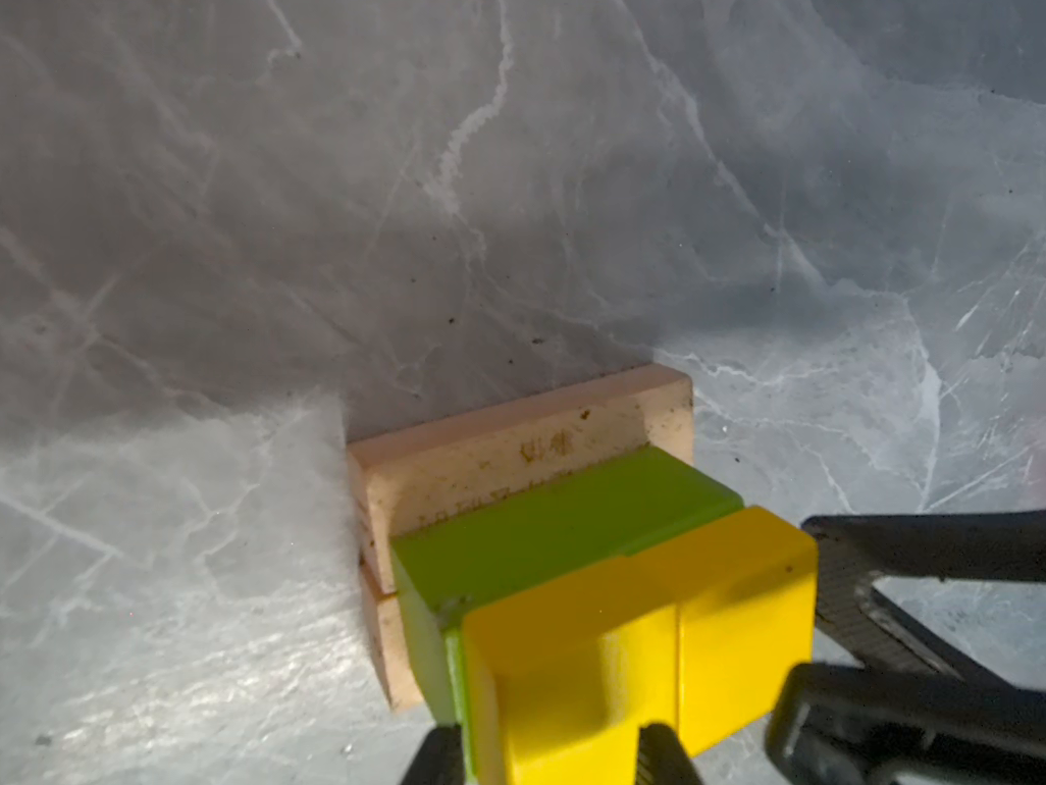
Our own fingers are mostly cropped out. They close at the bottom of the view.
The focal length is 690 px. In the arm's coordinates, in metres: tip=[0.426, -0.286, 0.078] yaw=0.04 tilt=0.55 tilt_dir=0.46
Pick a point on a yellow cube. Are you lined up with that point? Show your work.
Yellow cube: at (572, 651)
Spot straight below the gripper: (536, 758)
Offset right in the image: about 0.006 m
Offset up in the image: about 0.014 m
Image right, in the arm's axes = (cos(yaw), sin(yaw)) = (cos(0.04), sin(0.04)) = (0.999, 0.040)
Image up, in the arm's axes = (-sin(yaw), cos(yaw)) = (-0.040, 0.999)
Move = offset right * image right + offset up * image up = 0.006 * (0.999, 0.040) + 0.014 * (-0.040, 0.999) = (0.005, 0.014) m
New position = tip + move = (0.426, -0.286) + (0.005, 0.014) = (0.431, -0.272) m
Length of the move = sqrt(0.005^2 + 0.014^2) = 0.015 m
Lined up (within 0.02 m)? 0.015 < 0.02, so yes
